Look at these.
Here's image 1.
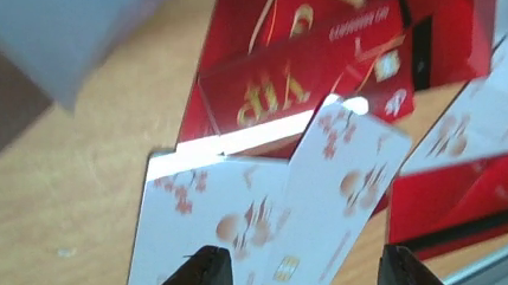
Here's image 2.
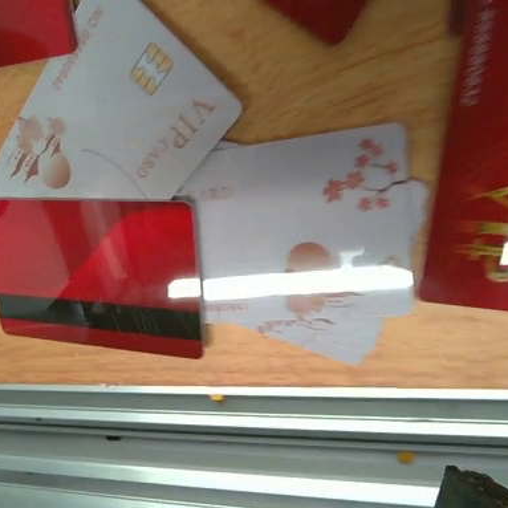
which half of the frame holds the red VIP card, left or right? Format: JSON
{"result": "left"}

